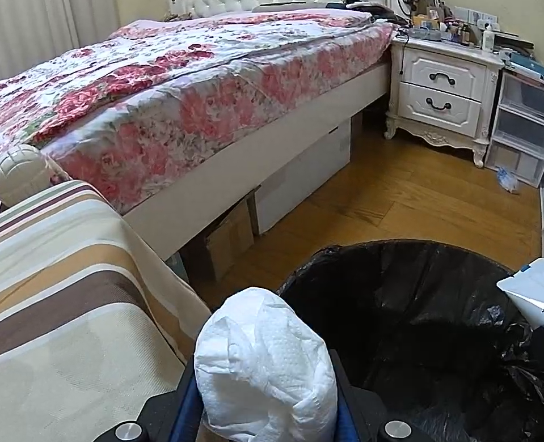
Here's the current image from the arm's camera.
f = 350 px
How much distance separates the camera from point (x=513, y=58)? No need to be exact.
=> 119 centimetres.
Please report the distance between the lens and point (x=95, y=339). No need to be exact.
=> 15 centimetres.
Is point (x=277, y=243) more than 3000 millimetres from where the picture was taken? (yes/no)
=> No.
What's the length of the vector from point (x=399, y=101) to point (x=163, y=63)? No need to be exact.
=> 125 centimetres.
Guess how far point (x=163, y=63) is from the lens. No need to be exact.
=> 74 centimetres.
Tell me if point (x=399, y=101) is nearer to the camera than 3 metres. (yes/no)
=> Yes.
